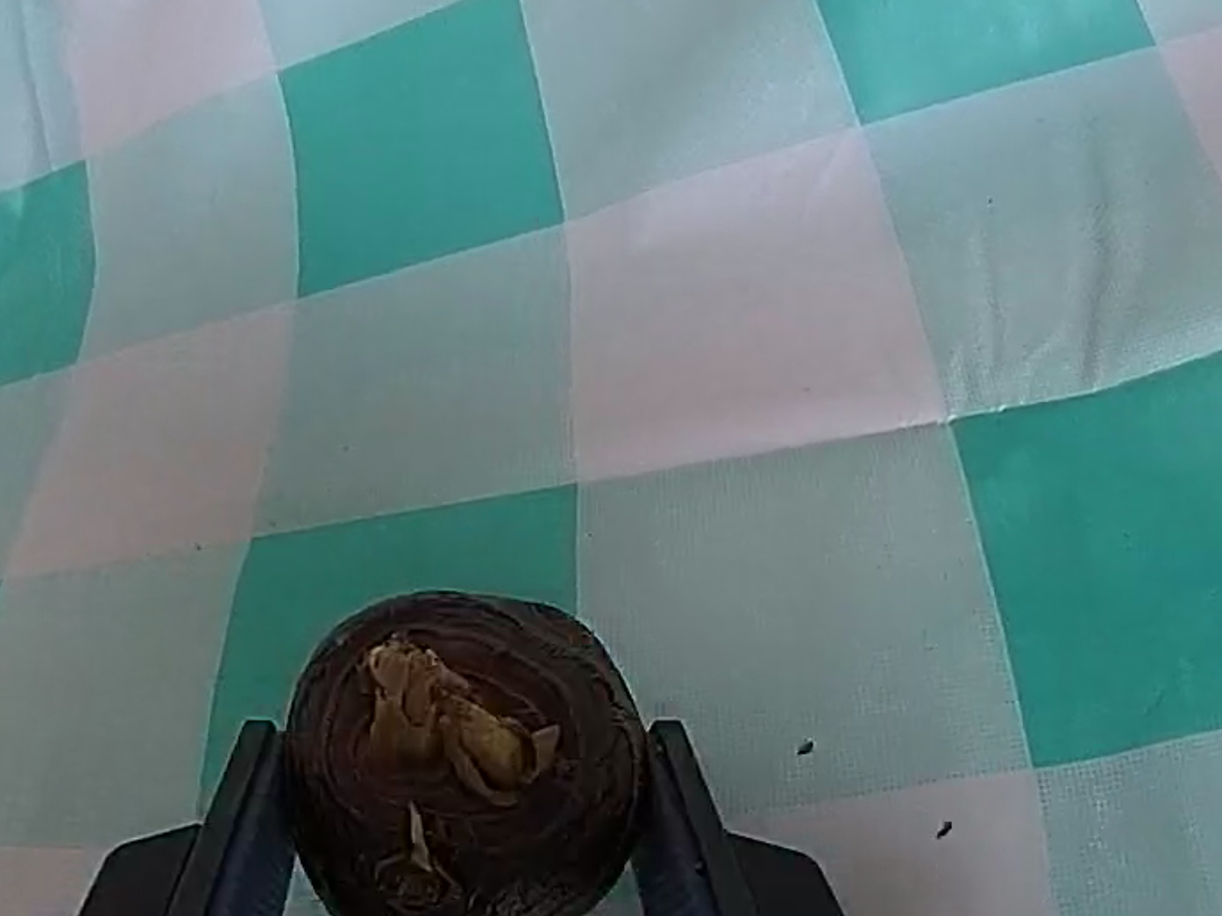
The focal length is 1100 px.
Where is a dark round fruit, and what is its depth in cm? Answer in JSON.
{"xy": [458, 739], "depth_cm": 10.5}
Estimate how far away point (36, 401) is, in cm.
23.5
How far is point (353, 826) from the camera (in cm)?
10.6
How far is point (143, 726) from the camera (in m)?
0.166
